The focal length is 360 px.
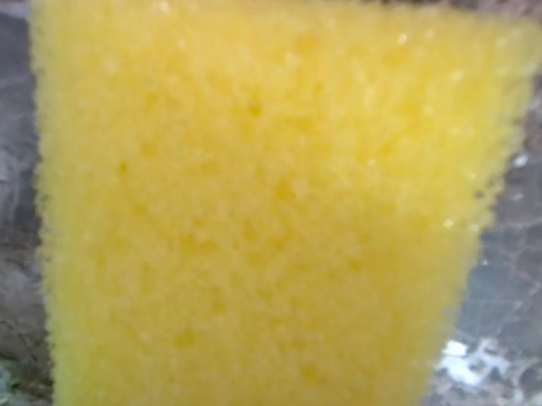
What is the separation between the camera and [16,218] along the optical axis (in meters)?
0.071

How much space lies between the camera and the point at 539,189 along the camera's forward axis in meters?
0.084

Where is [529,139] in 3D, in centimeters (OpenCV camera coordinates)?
(5.0, -1.2, 8.0)

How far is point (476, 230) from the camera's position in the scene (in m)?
0.085

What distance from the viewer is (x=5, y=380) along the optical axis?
0.082 meters

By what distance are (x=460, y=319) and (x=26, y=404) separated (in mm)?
110

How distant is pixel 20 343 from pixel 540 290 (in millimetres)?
123

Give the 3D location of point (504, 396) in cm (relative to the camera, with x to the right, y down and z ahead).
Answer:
(5.9, 4.7, 10.1)

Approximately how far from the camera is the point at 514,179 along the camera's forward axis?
0.083 metres

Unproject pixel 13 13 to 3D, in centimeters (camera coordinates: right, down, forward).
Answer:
(-4.7, -3.2, 6.1)

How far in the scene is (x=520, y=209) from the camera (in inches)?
3.34

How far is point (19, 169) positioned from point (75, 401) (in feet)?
0.152

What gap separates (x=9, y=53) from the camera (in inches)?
2.46

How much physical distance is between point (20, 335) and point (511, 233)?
0.114 meters

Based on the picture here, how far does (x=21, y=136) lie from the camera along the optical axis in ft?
0.219

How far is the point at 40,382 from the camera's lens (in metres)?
0.083
